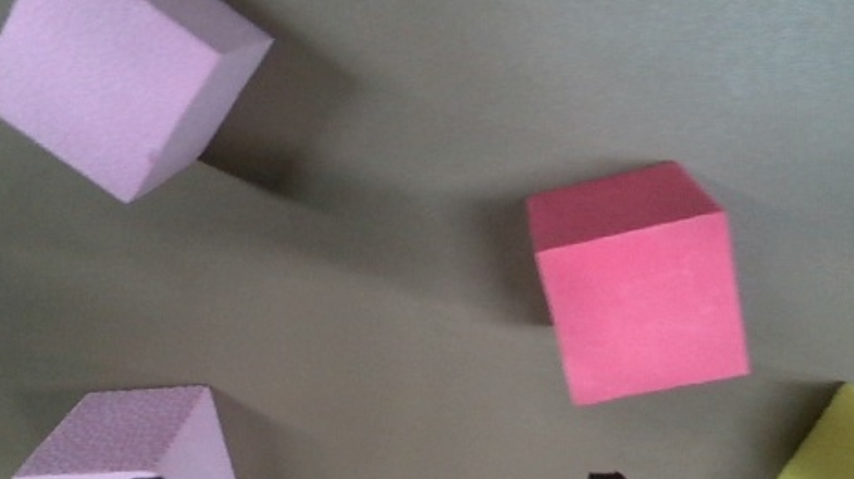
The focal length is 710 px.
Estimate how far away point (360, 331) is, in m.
0.305
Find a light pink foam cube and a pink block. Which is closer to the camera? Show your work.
Light pink foam cube: at (118, 437), depth ≈ 28.8 cm
Pink block: at (632, 248), depth ≈ 22.3 cm
Compare the depths: 22.3 < 28.8
Closer: pink block
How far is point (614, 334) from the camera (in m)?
0.233
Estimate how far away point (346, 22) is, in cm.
26.5
